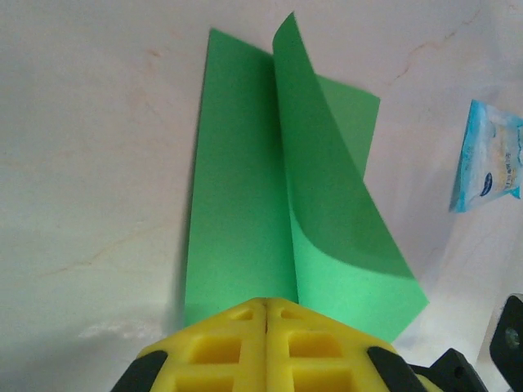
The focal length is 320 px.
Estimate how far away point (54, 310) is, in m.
0.081
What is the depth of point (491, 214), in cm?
38.8
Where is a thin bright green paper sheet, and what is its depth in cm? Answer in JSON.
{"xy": [246, 244], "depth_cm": 12.0}
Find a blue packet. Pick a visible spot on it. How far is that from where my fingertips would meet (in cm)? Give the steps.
Where the fingertips would meet: at (267, 315), depth ≈ 9.4 cm
Blue packet: at (489, 175), depth ≈ 28.8 cm
Ahead = object depth - fingertip depth = 28.8 - 9.4 = 19.4 cm
Right of the fingertips ≈ 20.4 cm
Down from the fingertips ≈ -5.3 cm
Straight-line distance = sqrt(ahead^2 + right^2 + down^2) = sqrt(19.4^2 + 20.4^2 + (-5.3)^2) = 28.6 cm
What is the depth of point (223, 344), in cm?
7.2
